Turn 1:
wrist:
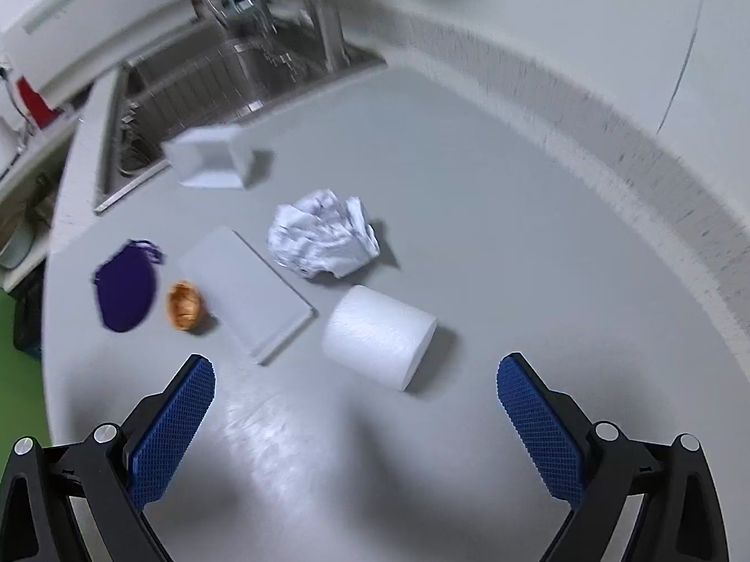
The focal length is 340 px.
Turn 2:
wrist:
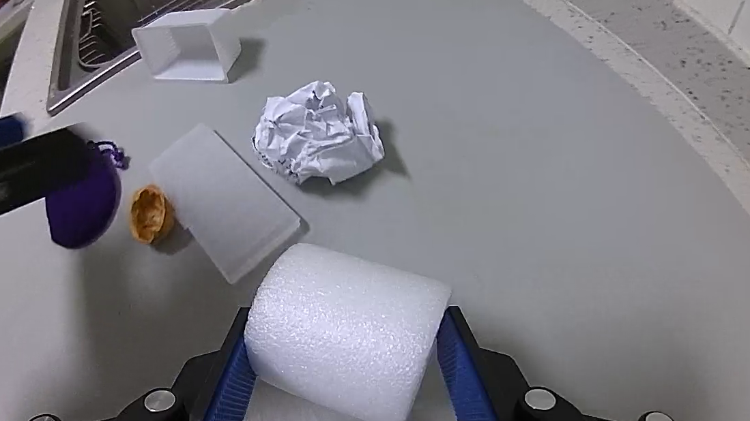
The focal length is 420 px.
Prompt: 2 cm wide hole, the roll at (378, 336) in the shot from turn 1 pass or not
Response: no

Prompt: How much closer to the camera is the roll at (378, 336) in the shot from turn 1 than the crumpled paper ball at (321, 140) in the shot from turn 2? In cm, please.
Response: 4.3 cm

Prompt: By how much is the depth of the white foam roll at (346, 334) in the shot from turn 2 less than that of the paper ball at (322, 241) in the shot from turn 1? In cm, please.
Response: 9.7 cm

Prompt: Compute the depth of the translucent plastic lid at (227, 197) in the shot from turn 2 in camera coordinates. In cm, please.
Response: approx. 23.4 cm

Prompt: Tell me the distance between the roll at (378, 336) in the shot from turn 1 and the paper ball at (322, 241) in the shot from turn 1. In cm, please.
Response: approx. 6.7 cm

